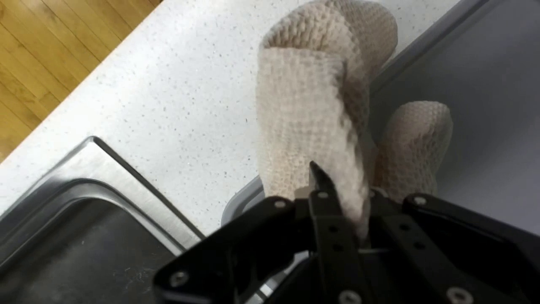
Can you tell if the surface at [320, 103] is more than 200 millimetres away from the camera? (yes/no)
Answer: no
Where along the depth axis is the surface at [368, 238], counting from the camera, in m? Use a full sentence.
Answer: The surface at [368, 238] sits 0.115 metres from the camera.
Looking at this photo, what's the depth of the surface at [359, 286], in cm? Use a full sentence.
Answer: Relative to the camera, the surface at [359, 286] sits at a depth of 7.3 centimetres.
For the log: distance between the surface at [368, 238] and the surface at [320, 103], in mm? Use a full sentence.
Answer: The estimated distance from the surface at [320, 103] to the surface at [368, 238] is 60 millimetres.
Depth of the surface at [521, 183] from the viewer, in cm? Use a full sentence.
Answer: The z-distance from the camera to the surface at [521, 183] is 33.9 centimetres.
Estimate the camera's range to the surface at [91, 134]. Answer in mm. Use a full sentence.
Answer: The surface at [91, 134] is at a depth of 330 millimetres.
